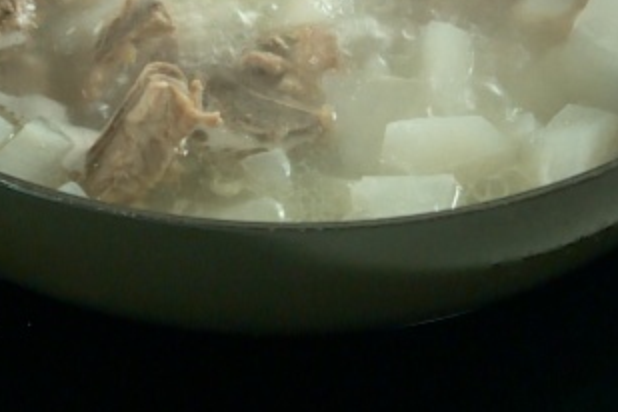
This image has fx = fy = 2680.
- Depth to the surface at 435,249, please. Reply in plain English.
- The distance from the camera to the surface at 435,249 is 57 cm.
- In three-dimensional space, how far apart are the surface at 175,279 and the braised meat chunk at pixel 145,135? Reply in plain English.
- The actual distance between the surface at 175,279 and the braised meat chunk at pixel 145,135 is close to 7 cm.
- The surface at 175,279 vs the surface at 51,5: is the first one nearer the camera?
- Yes
